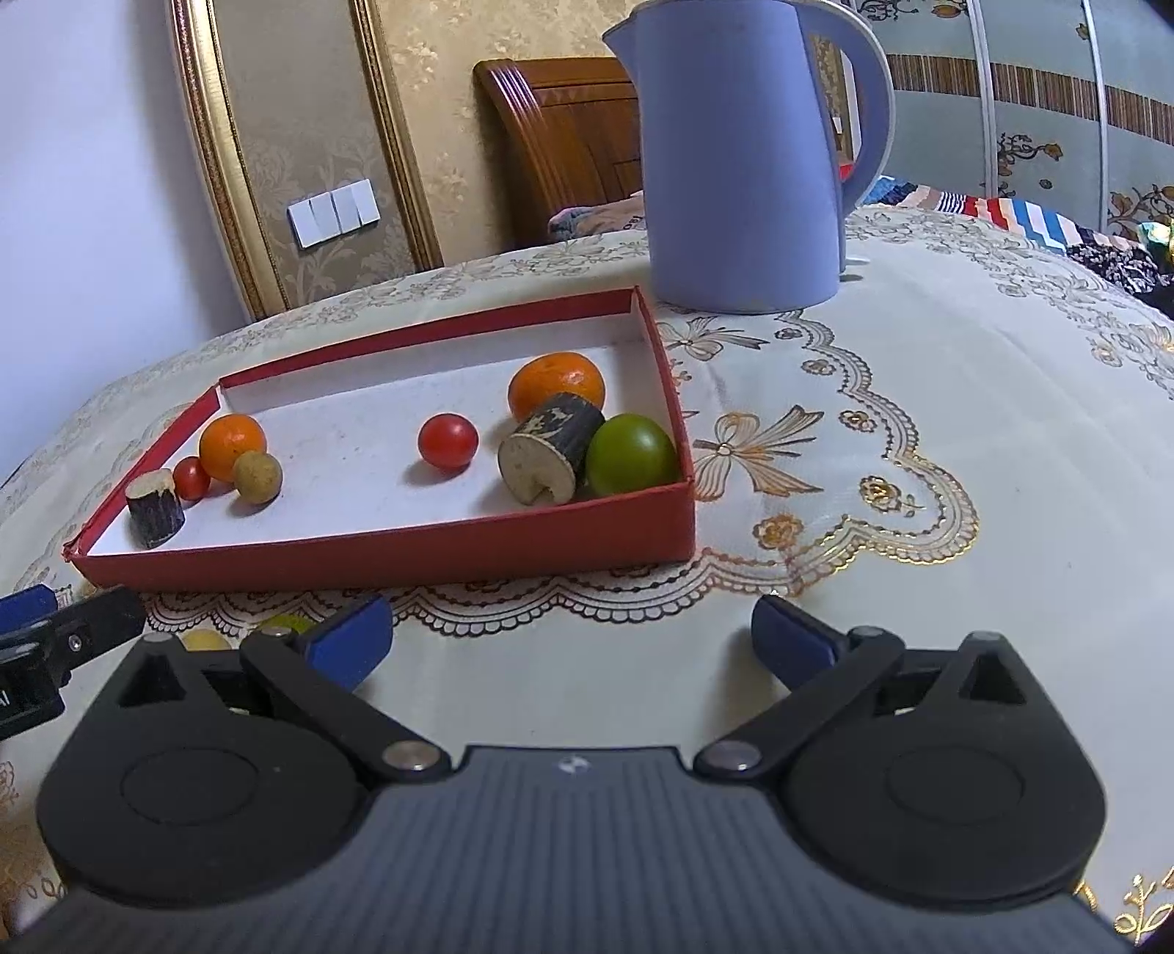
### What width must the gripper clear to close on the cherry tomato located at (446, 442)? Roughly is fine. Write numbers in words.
three centimetres

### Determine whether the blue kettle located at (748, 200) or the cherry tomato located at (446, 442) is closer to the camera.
the cherry tomato

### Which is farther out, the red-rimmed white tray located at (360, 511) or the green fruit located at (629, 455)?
the red-rimmed white tray

